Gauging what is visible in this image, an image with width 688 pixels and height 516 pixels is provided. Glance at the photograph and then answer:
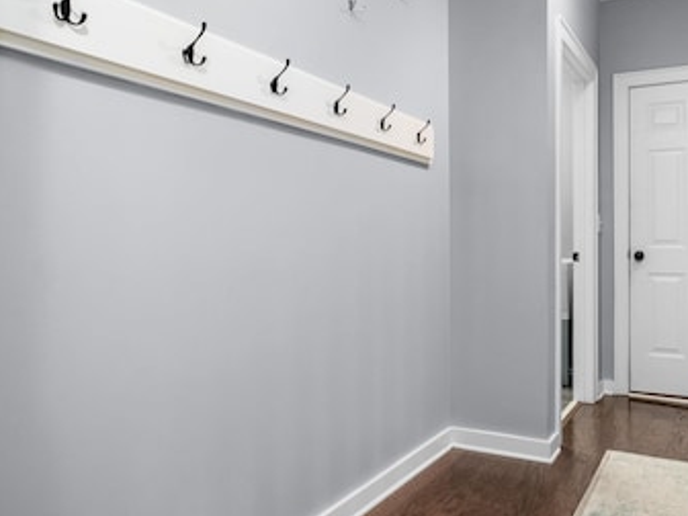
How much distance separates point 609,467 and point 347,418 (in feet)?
4.02

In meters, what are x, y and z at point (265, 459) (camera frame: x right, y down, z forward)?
(-0.21, 0.56, 1.71)

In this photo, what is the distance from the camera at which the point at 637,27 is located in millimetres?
3386

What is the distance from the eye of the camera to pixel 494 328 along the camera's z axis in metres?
2.63

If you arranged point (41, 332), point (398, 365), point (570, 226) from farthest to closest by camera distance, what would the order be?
point (570, 226), point (398, 365), point (41, 332)

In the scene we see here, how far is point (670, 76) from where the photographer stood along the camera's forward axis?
3.27m

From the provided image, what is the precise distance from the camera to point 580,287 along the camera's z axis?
334 cm

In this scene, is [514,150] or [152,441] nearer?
[152,441]

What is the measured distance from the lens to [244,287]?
5.41 feet

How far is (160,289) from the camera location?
1439 mm

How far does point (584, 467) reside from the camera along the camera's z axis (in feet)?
7.87

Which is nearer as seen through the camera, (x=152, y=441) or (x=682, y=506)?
(x=152, y=441)

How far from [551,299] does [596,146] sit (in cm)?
142

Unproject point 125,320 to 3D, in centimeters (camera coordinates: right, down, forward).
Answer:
(-46, 13, 137)

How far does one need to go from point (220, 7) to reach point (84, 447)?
1081 millimetres

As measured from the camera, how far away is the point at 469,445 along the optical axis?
2.70 metres

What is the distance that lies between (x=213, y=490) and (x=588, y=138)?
2.87 m

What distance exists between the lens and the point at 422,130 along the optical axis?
2446mm

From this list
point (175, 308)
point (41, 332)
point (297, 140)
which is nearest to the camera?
point (41, 332)

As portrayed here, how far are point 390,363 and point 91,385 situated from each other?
3.94 feet

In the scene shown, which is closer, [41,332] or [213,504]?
[41,332]

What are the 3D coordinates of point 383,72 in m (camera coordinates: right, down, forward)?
(0.16, -0.71, 2.23)

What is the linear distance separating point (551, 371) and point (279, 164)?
5.19 feet
